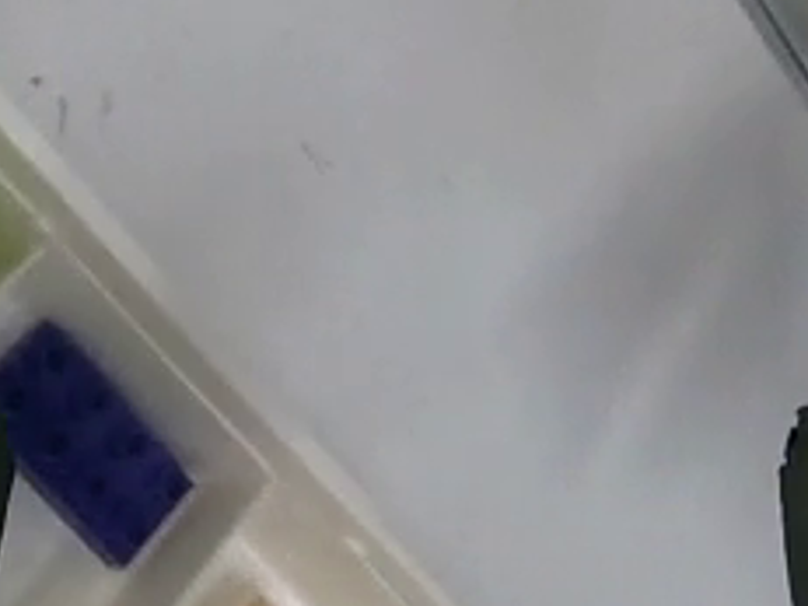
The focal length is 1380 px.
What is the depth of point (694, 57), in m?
0.580
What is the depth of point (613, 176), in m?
0.536
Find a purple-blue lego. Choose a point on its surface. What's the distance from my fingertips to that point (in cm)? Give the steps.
Where the fingertips would meet: at (370, 440), depth: about 14.9 cm
Purple-blue lego: at (89, 450), depth: about 36.6 cm
Ahead = object depth - fingertip depth = 36.6 - 14.9 = 21.7 cm
Right of the fingertips: about -8.4 cm
Down from the fingertips: about 2.7 cm
Total distance = sqrt(ahead^2 + right^2 + down^2) = sqrt(21.7^2 + (-8.4)^2 + 2.7^2) = 23.4 cm
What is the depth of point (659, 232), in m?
0.547
